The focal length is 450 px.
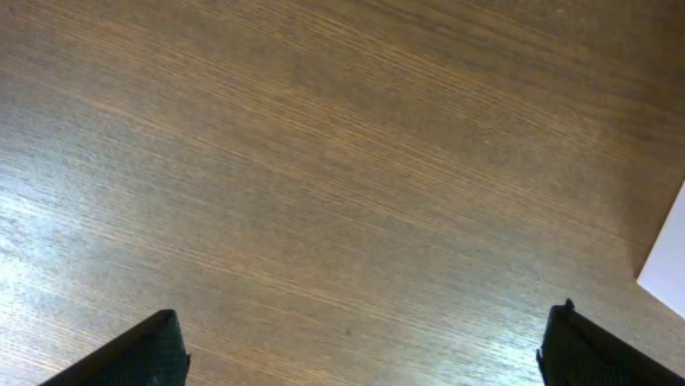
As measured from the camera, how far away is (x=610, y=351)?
71 mm

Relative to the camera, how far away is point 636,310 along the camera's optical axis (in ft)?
0.978

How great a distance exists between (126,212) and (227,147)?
76 mm

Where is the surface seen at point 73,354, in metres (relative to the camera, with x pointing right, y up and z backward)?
(-0.178, -0.107, -0.313)

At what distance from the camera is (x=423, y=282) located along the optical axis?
0.294m

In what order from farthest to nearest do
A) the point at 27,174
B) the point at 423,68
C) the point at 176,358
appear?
1. the point at 27,174
2. the point at 423,68
3. the point at 176,358

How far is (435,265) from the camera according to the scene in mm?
291

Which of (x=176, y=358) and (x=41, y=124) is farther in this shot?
(x=41, y=124)

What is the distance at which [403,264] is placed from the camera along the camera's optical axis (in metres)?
0.291

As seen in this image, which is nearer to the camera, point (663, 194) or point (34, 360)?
point (663, 194)

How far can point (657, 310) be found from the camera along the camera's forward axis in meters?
0.298

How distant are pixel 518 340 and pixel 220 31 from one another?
0.274 metres

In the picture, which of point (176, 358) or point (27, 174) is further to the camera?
point (27, 174)

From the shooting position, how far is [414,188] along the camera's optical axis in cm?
27.7

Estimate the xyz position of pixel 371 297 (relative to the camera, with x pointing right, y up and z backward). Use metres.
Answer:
(0.019, -0.068, -0.298)

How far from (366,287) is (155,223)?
0.138 metres

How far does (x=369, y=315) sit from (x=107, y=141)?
0.636ft

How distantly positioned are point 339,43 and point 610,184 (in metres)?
0.189

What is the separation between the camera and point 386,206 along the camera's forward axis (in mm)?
281

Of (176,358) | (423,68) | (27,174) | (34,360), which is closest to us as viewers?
(176,358)

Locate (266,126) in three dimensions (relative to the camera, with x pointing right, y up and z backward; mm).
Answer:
(-44, 39, -268)

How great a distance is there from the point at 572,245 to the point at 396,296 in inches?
4.69

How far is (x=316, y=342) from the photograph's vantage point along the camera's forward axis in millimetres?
307
